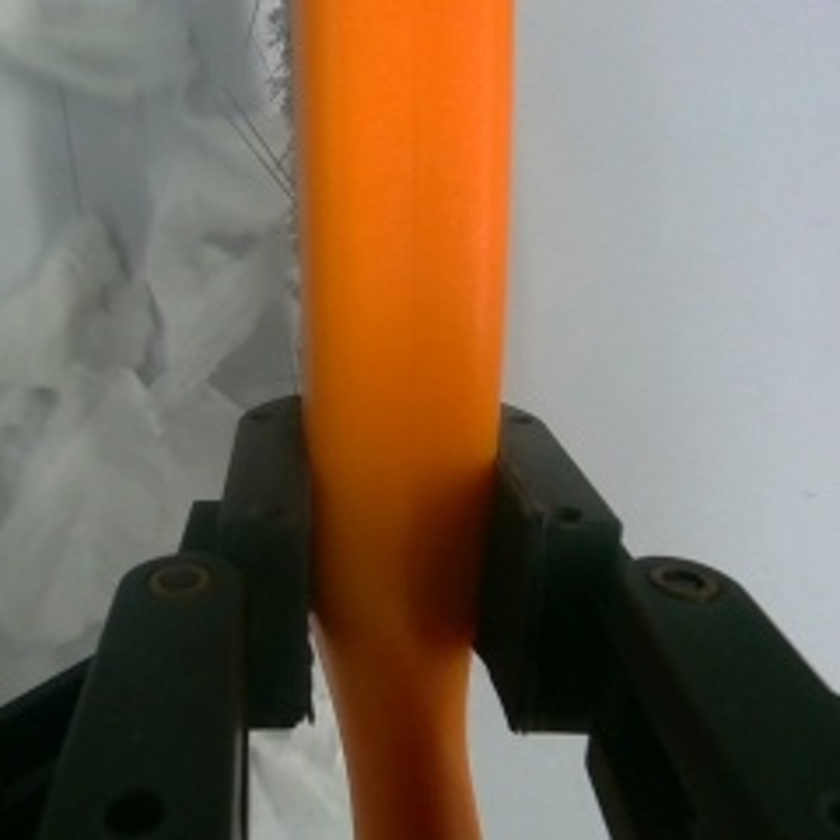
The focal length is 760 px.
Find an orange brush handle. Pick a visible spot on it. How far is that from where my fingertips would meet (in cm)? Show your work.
Where the fingertips would meet: at (377, 463), depth ≈ 11.2 cm
Orange brush handle: at (404, 71), depth ≈ 7.6 cm
Ahead = object depth − fingertip depth = 7.6 − 11.2 = -3.6 cm
Right of the fingertips ≈ 0.0 cm
Down from the fingertips ≈ -4.1 cm
Total distance = √(ahead² + right² + down²) = √((-3.6)² + 0.0² + (-4.1)²) = 5.5 cm
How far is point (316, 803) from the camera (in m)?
0.18
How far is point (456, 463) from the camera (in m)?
0.09
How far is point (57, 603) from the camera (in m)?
0.16
